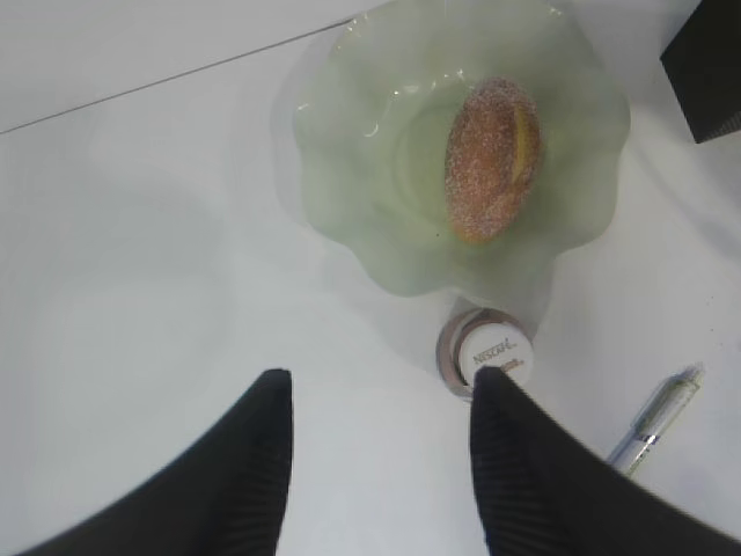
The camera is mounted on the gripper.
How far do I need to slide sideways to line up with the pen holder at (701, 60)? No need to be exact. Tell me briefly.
Roughly 21 cm right.
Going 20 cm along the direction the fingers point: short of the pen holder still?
yes
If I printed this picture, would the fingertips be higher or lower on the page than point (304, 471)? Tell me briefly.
The fingertips are higher in the picture.
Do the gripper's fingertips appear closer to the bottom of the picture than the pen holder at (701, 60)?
Yes.
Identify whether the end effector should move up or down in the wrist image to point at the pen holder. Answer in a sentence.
Nudge it up.
